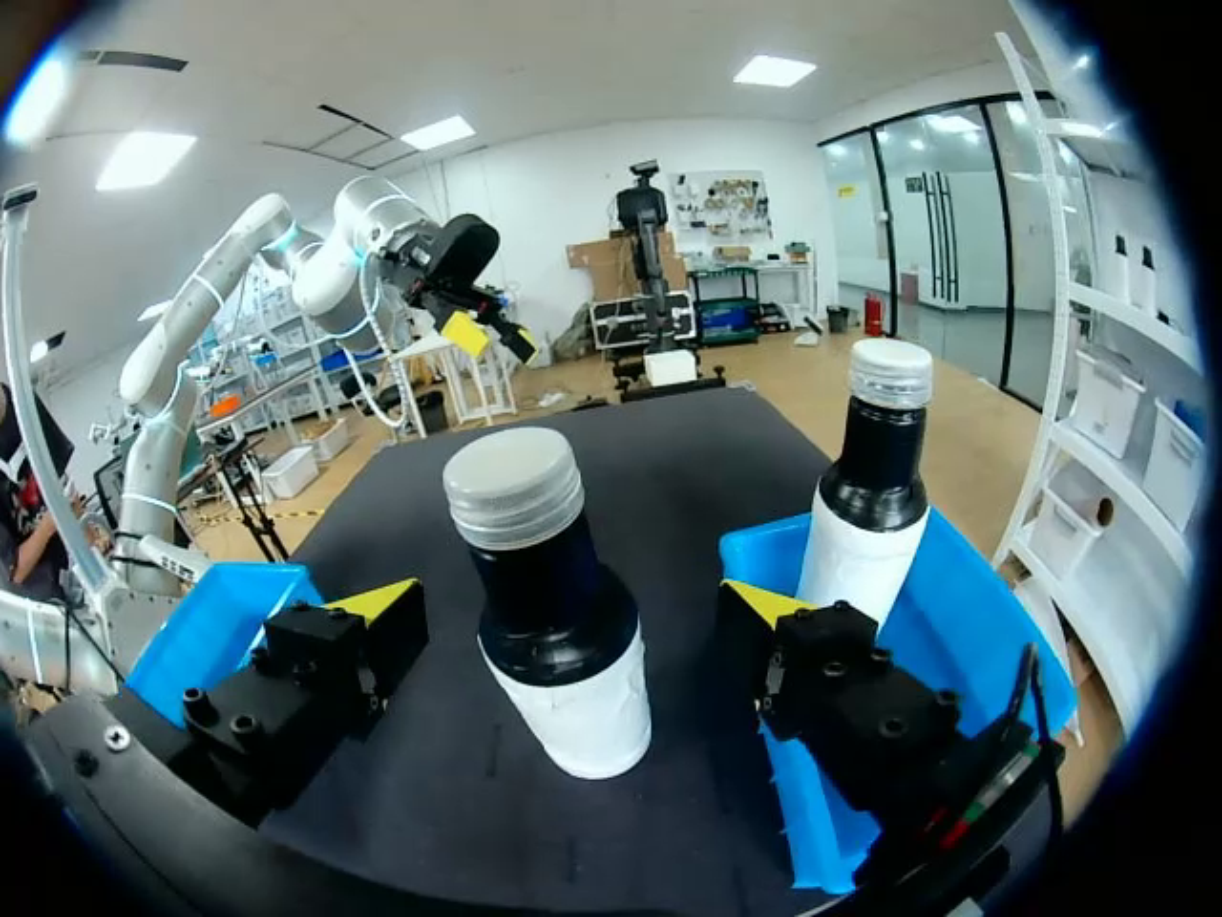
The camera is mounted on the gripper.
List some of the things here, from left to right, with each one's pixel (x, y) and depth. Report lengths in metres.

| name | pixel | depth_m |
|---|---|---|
| white storage bin | [294, 470] | 2.311 |
| white storage bin | [333, 440] | 2.796 |
| black trash can | [430, 404] | 2.716 |
| black and white bottle | [560, 633] | 0.123 |
| cardboard box | [610, 266] | 3.569 |
| black trash can | [837, 318] | 3.495 |
| black and white bottle | [869, 509] | 0.143 |
| red fire extinguisher | [873, 304] | 3.237 |

